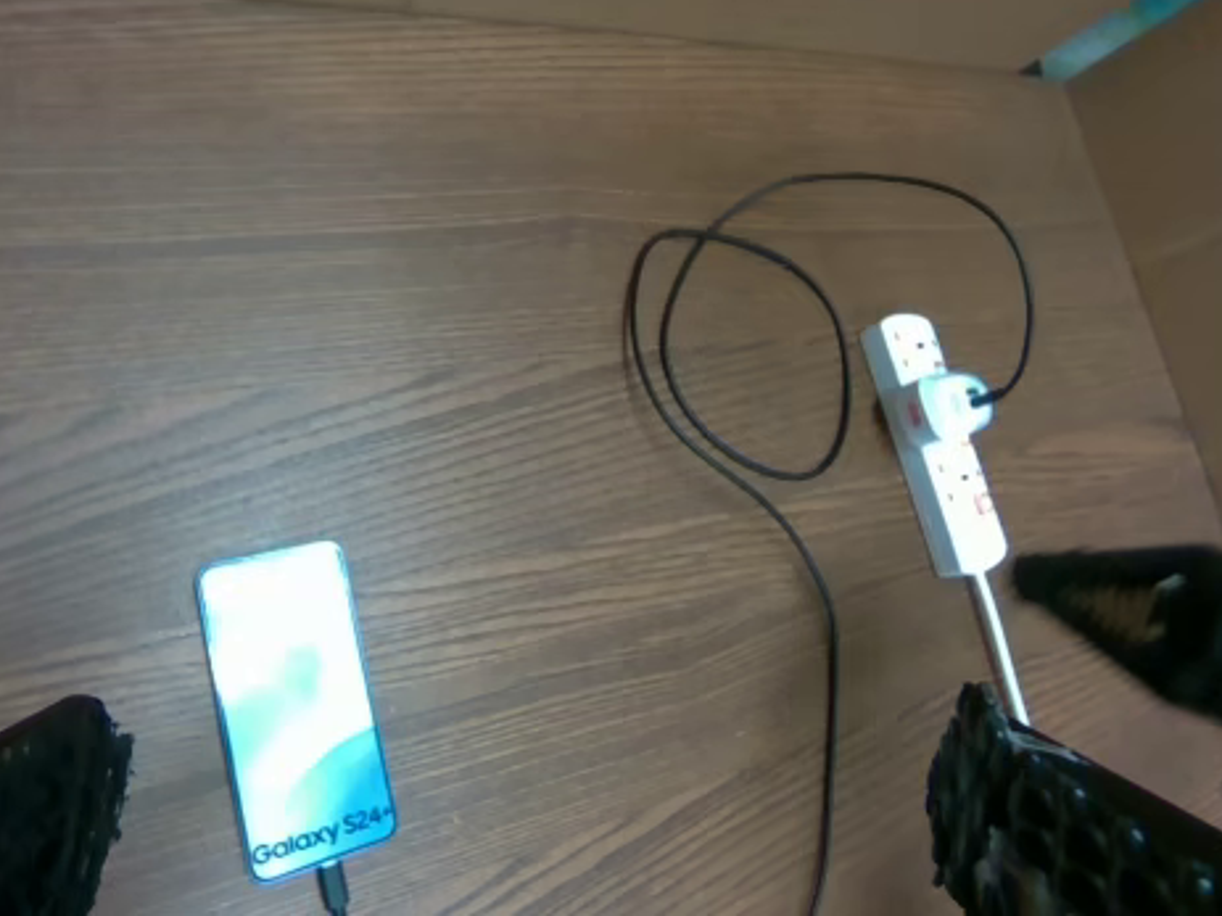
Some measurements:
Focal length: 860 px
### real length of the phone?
From one end to the other, the phone is roughly 15.8 centimeters.

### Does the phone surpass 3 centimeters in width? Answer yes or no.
Yes.

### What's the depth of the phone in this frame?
The estimated depth of the phone from the camera is 44.0 centimeters.

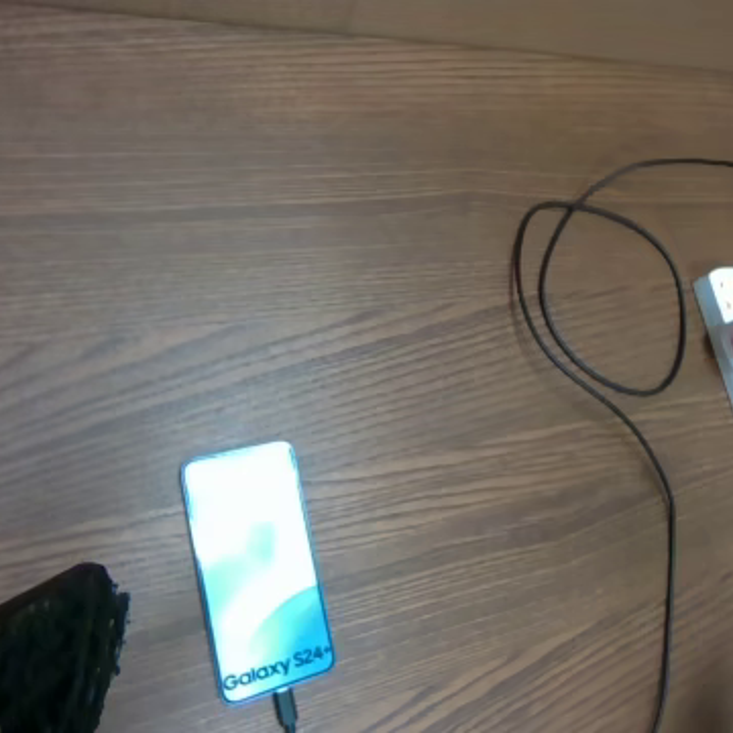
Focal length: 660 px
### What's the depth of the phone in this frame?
The estimated depth of the phone from the camera is 44.4 centimeters.

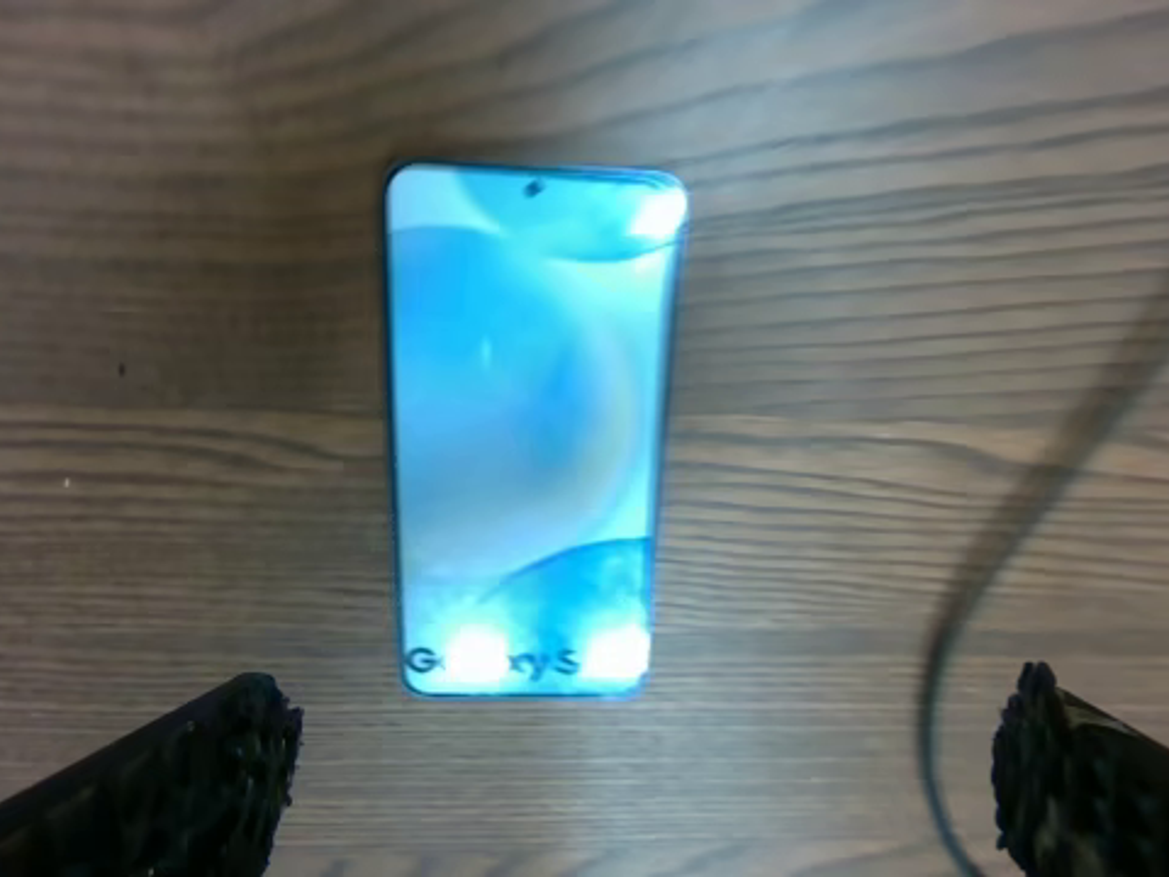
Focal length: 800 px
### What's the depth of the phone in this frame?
The estimated depth of the phone from the camera is 20.2 centimeters.

